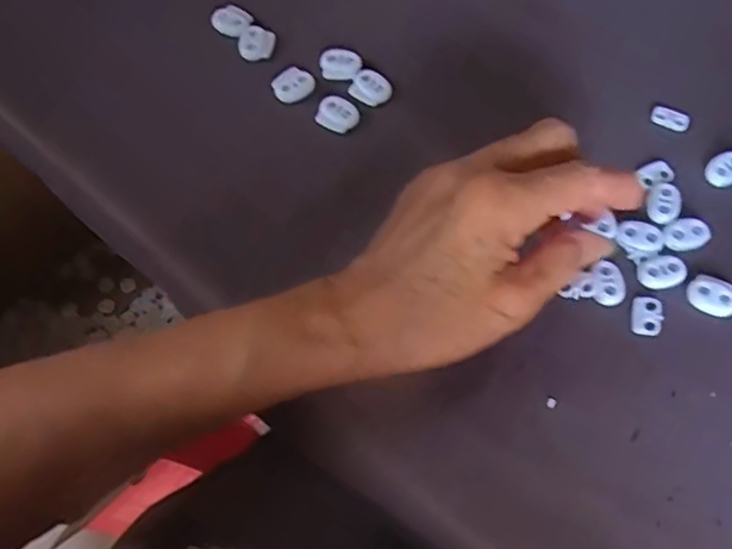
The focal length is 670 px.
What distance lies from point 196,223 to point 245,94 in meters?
0.123

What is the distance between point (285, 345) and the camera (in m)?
0.261

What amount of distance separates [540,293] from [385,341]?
0.067 metres

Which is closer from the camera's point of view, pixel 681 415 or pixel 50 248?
pixel 681 415

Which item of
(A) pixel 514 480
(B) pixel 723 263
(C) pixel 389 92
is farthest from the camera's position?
(C) pixel 389 92

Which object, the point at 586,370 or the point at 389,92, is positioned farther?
the point at 389,92

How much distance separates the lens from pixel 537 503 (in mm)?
287

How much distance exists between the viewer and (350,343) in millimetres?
262

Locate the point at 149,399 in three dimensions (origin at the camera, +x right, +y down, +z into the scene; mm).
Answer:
(-83, 48, 260)

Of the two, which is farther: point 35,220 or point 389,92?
point 35,220

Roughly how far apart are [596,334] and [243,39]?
0.825 feet

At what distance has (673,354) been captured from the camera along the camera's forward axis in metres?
0.310

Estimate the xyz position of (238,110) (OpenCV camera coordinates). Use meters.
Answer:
(-0.085, -0.110, 0.453)

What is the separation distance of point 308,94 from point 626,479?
25.2 centimetres

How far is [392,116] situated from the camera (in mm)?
373

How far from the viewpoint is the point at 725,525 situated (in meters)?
0.280

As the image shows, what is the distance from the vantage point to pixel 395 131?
37.0 centimetres

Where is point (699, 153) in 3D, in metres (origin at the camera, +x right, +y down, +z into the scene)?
(0.174, -0.064, 0.352)

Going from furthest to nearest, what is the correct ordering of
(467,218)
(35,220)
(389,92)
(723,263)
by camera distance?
(35,220)
(389,92)
(723,263)
(467,218)

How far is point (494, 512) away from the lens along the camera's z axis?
0.940 ft

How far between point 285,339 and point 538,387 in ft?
0.395

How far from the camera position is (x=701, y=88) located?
377mm

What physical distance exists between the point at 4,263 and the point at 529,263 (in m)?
0.811
